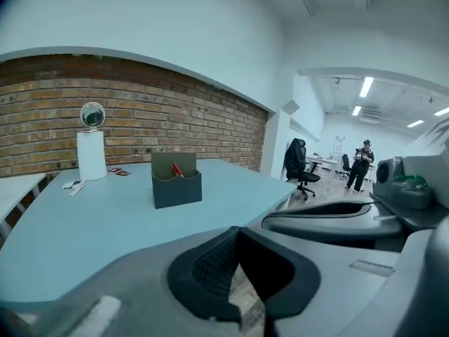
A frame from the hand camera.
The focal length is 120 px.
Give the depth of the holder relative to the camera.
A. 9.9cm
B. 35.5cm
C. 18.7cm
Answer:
B. 35.5cm
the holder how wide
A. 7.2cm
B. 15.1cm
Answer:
B. 15.1cm
